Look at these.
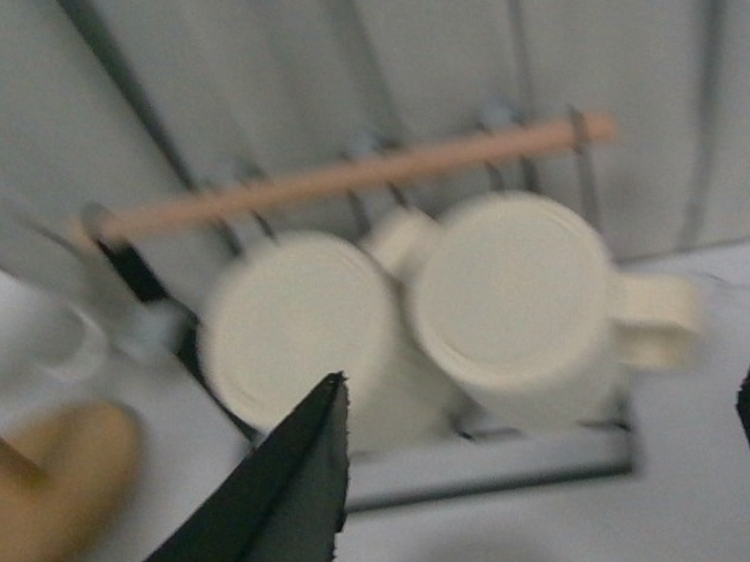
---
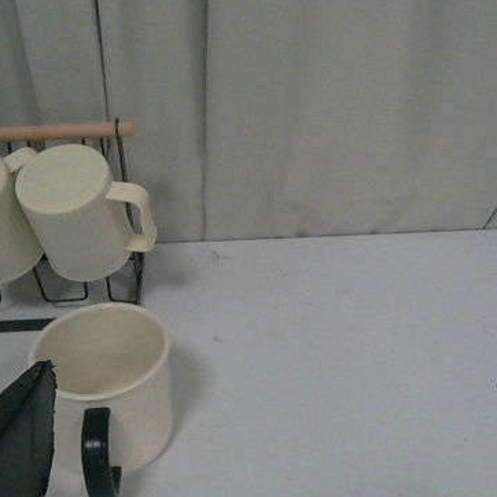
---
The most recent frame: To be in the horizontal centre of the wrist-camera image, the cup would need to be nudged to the right.
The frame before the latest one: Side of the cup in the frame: right.
